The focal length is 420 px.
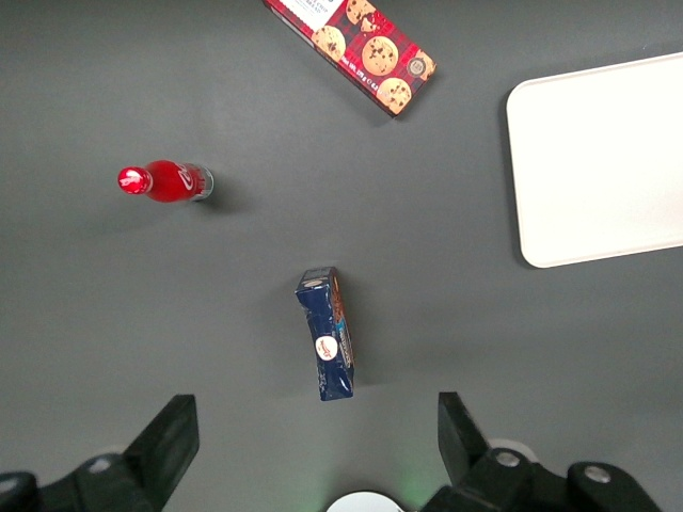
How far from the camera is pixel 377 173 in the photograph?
557 mm

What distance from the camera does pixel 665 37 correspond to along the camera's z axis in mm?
506

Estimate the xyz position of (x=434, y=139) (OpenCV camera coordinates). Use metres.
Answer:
(0.119, -0.161, 0.542)

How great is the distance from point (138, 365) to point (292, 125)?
421 mm

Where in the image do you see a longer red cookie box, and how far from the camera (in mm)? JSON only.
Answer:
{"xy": [351, 48], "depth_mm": 492}

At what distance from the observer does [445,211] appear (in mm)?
565

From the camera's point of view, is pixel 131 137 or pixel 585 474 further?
pixel 131 137

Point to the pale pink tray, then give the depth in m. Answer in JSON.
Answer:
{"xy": [598, 160], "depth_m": 0.534}

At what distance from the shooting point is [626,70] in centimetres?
51.4

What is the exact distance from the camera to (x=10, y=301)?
600mm

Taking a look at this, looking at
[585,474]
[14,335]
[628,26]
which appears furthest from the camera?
[14,335]

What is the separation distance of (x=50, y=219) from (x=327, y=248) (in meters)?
0.388

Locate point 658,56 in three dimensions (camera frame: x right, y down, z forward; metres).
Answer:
(0.387, -0.253, 0.508)

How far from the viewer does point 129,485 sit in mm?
93

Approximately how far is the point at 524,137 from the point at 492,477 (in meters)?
0.525

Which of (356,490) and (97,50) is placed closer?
(97,50)

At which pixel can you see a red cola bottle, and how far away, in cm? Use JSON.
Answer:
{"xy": [164, 180], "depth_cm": 41.8}

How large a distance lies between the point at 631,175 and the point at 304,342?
0.498 m

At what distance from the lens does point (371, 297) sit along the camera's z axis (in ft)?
1.958

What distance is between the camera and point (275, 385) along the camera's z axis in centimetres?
62.6
